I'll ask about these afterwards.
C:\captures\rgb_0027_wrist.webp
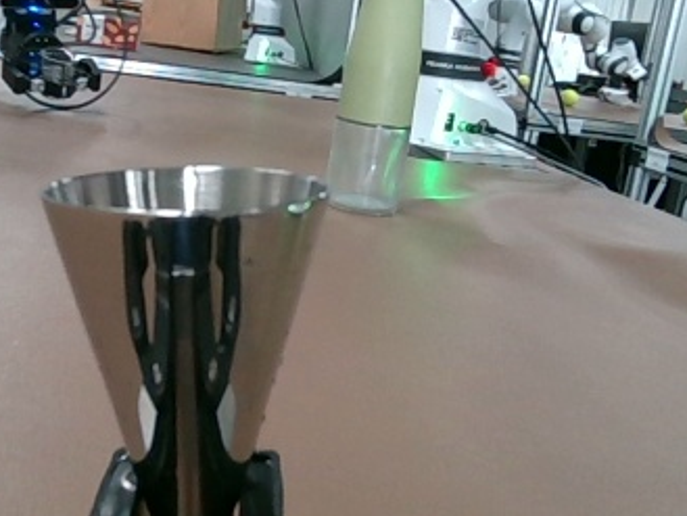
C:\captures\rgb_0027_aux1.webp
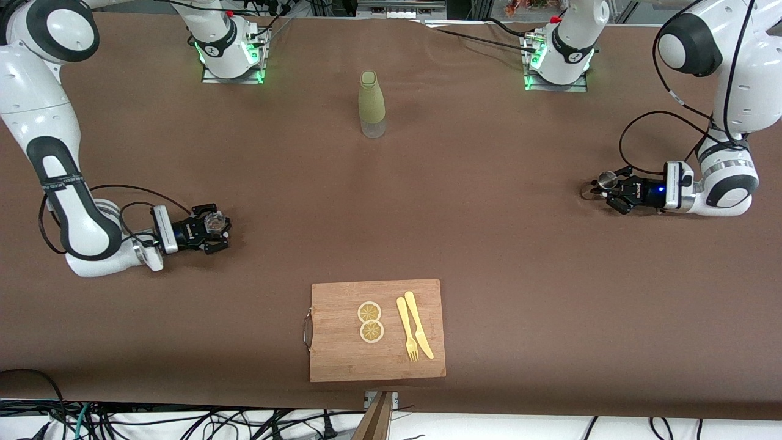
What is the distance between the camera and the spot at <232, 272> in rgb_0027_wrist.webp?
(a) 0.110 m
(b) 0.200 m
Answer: (a) 0.110 m
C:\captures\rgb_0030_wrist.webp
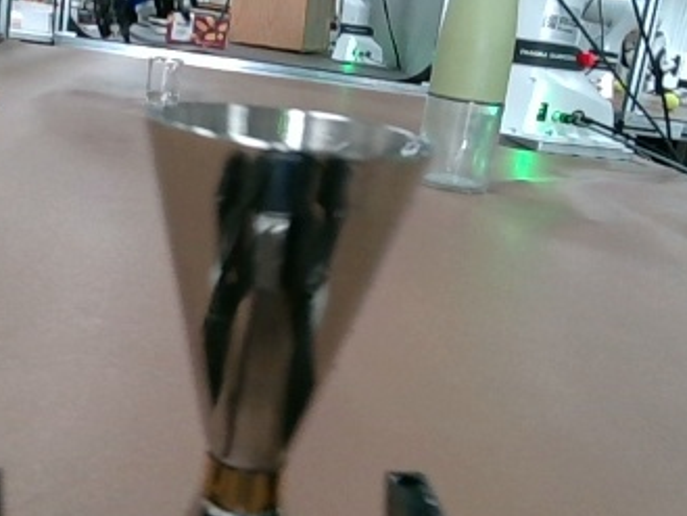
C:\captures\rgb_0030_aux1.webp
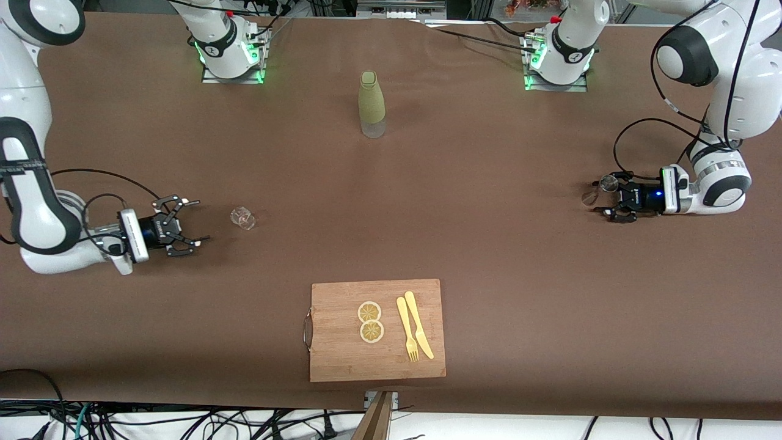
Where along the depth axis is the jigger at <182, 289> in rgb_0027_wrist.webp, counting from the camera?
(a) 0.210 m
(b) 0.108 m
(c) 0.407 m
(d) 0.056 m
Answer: (b) 0.108 m
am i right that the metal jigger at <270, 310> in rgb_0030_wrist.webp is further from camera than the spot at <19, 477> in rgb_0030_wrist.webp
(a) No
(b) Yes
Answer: (a) No
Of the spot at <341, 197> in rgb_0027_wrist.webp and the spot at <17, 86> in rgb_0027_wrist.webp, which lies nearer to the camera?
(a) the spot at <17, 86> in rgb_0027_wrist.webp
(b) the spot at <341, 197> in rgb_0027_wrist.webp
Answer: (b) the spot at <341, 197> in rgb_0027_wrist.webp
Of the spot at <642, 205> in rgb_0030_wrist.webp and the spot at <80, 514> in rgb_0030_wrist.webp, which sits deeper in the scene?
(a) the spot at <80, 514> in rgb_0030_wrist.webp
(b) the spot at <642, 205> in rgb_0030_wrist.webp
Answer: (b) the spot at <642, 205> in rgb_0030_wrist.webp
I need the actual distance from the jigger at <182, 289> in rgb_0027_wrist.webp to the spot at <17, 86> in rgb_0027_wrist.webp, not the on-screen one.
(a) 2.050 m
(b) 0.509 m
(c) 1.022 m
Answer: (c) 1.022 m
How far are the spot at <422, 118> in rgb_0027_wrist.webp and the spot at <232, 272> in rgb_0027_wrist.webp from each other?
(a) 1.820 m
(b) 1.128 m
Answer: (b) 1.128 m
